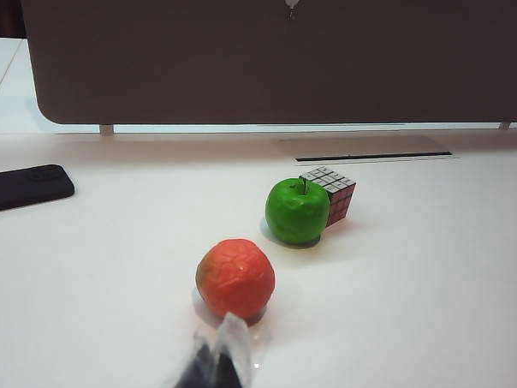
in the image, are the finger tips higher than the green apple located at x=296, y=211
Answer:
No.
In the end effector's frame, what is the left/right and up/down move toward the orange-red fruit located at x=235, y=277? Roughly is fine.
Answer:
Left 0.01 m, down 0.14 m.
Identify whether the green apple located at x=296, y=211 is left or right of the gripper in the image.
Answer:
Right.
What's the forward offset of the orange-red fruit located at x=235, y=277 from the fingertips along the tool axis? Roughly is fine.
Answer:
Approx. 0.20 m.
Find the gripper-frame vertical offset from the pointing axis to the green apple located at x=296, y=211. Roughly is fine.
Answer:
Down 0.14 m.
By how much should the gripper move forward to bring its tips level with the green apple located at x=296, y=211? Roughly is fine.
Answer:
Approx. 0.33 m.
